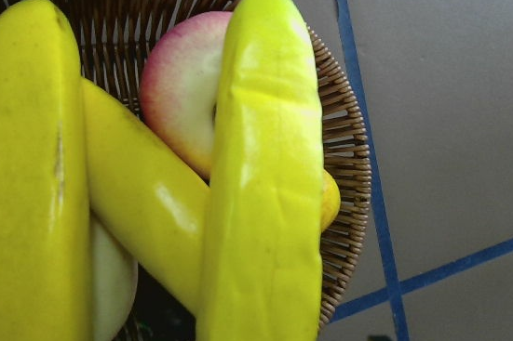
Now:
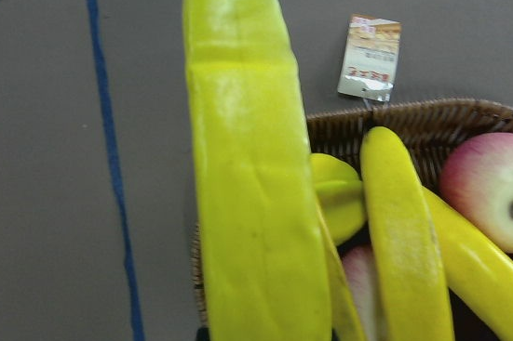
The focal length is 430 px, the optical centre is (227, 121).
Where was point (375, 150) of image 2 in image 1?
[4, 28]
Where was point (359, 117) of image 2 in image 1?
out of view
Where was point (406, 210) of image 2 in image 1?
[22, 121]
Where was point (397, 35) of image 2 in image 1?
out of view
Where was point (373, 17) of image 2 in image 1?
out of view
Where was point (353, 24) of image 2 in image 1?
out of view
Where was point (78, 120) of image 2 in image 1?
out of view
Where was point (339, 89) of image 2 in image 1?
out of view
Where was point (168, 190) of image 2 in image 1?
out of view
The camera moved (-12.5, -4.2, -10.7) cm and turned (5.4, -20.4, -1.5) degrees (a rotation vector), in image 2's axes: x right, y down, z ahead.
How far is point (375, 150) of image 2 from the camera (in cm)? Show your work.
Same point in image 1: (4, 28)
Lens distortion: small
Corrected for the turn = (4, 28) rotated by (-5.4, 20.4, 1.5) degrees = (178, 74)
Disparity in x = 178 - 375 = -197 px
Pixels from centre = 178 - 227 = -49 px
Depth = (focal length * move right - pixels from centre * move ahead) / disparity = (430 * (-12.5) - (-49) * (-10.7)) / (-197) = (-5375 - 524.3) / (-197) = -5899.3 / (-197) = 29.9 cm
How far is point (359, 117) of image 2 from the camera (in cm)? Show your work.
Same point in image 1: out of view, so can't triangulate
Depth: about 32.5 cm
